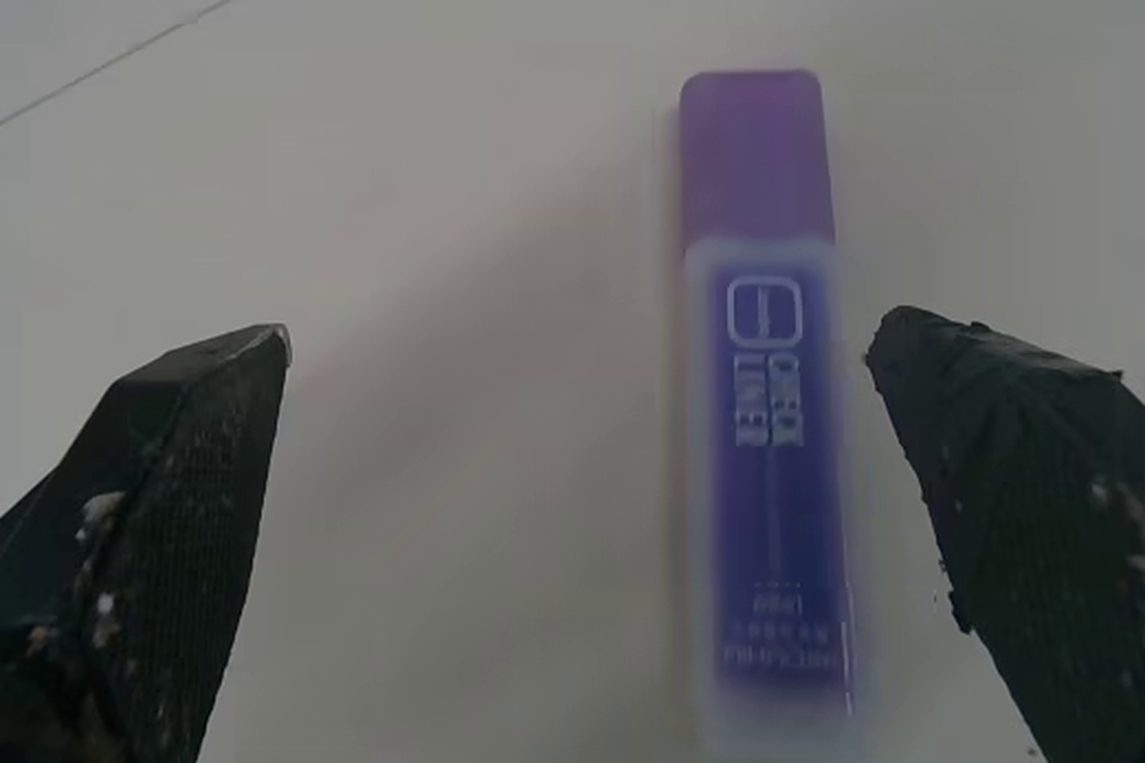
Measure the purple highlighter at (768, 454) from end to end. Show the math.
Real span ~ 11.0 cm
Endpoints: (757, 72), (778, 751)
Span in the image = sqrt((778 - 757)**2 + (751 - 72)**2) = 679 px
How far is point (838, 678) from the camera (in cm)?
11.9
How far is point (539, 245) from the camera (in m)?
0.17
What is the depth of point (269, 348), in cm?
9.9
